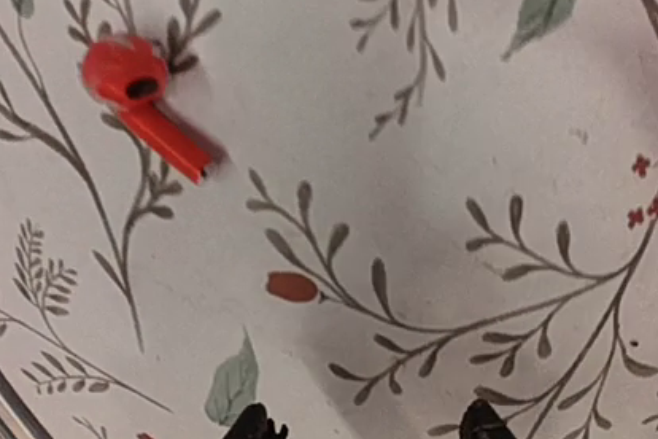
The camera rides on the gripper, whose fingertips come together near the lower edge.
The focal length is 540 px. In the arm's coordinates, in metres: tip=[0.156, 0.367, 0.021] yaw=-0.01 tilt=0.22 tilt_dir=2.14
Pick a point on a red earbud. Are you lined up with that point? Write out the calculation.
Red earbud: pixel (124, 72)
Spot straight below the gripper: (374, 371)
Offset right in the image ≈ -0.042 m
Offset up in the image ≈ 0.066 m
Image right, in the arm's axes = (cos(yaw), sin(yaw)) = (cos(-0.01), sin(-0.01)) = (1.000, -0.010)
Image up, in the arm's axes = (-sin(yaw), cos(yaw)) = (0.010, 1.000)
Move = offset right * image right + offset up * image up = -0.042 * (1.000, -0.010) + 0.066 * (0.010, 1.000) = (-0.041, 0.066) m
Target = tip + move = (0.156, 0.367) + (-0.041, 0.066) = (0.115, 0.433) m
Distance to move = sqrt((-0.041)^2 + 0.066^2) = 0.078 m
Lined up (within 0.02 m)? 0.078 >= 0.02, so no
